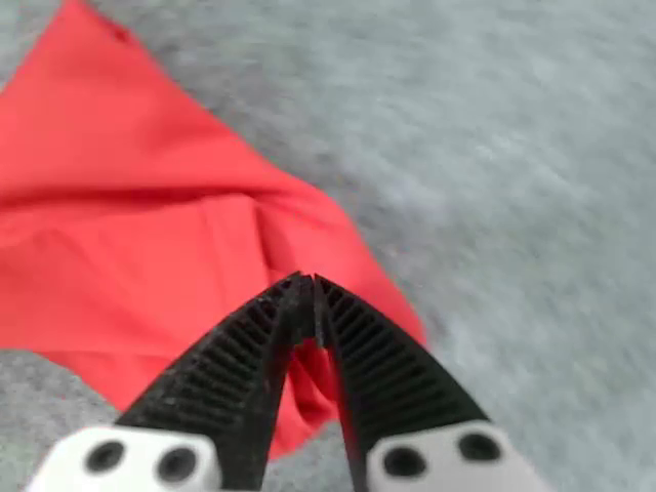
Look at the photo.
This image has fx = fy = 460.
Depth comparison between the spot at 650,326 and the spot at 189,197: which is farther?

spot at 650,326

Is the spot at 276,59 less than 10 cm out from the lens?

No

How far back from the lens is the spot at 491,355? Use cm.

21.4

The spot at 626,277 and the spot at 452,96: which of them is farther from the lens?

spot at 626,277

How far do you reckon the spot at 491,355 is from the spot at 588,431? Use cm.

7.2

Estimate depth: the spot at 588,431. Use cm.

23.3

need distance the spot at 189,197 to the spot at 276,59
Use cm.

6.2

